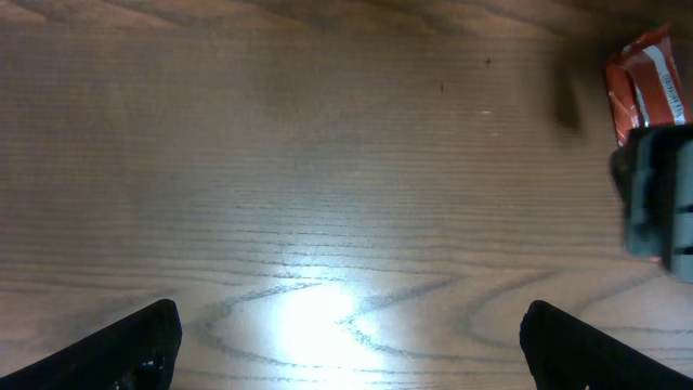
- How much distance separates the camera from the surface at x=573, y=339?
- Approximately 73mm.
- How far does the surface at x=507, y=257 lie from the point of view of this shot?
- Approximately 284mm.
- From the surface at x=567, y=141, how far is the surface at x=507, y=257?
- Approximately 102mm.
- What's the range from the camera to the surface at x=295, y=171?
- Approximately 251mm.
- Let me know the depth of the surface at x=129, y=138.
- Approximately 234mm.
